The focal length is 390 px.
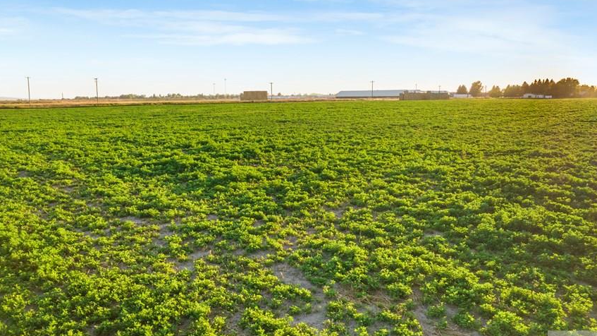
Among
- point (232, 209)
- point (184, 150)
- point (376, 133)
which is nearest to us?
point (232, 209)

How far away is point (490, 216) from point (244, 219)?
27.4ft

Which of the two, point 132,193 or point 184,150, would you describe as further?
point 184,150

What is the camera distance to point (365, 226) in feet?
42.8

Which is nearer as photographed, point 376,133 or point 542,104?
point 376,133

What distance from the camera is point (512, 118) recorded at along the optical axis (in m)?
35.2

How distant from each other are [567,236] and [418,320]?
235 inches

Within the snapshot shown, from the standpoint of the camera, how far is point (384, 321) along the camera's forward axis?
8.56 m

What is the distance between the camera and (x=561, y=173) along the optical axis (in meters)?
16.9

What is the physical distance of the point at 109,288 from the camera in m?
9.51

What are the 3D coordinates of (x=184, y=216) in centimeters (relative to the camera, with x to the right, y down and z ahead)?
(-419, 176, 1421)

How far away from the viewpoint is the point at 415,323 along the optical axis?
27.5ft

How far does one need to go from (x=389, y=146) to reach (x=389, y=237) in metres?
12.4

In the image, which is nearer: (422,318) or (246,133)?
(422,318)

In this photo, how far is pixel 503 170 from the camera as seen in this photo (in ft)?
58.7

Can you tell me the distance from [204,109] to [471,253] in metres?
52.8

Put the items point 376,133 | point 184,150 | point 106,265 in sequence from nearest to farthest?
1. point 106,265
2. point 184,150
3. point 376,133

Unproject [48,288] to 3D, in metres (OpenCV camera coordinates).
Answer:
(-6.21, 2.98, 9.61)

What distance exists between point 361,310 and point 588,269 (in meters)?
6.04

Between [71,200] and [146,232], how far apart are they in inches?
199

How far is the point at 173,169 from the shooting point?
773 inches

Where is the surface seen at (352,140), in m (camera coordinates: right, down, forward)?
(3.54, -1.81, 25.97)

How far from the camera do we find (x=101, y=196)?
16.2 m
